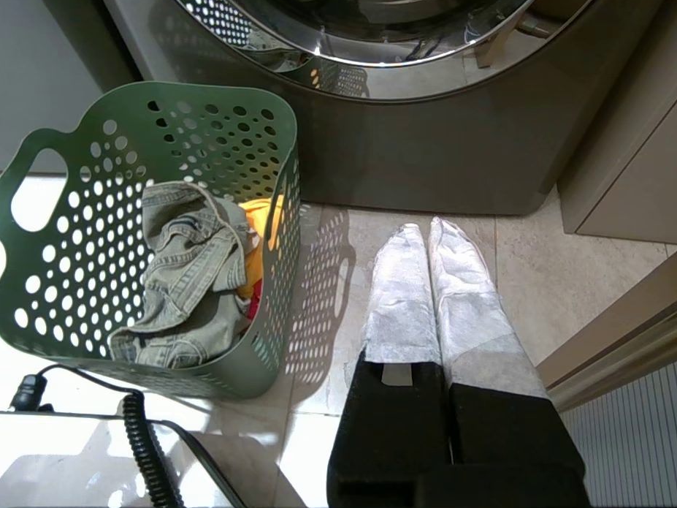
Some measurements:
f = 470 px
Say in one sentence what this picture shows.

The picture shows a gripper pointing toward a dark front-loading machine, with a basket of clothes on the floor to the left.

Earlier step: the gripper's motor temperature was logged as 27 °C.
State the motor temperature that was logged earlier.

27 °C

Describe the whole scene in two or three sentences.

A green plastic basket with round holes sits on a pale tiled floor, holding a crumpled denim garment and some orange and red fabric. Behind it is a dark grey front-loading appliance with a round door. Two gripper fingers with whitish wrapped tips reach in from the bottom, and a coiled black cable is at the lower left.

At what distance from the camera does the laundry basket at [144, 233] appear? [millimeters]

754 mm

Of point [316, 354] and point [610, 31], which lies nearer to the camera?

point [610, 31]

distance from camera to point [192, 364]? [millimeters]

719 mm

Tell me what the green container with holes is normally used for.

Holding and carrying laundry

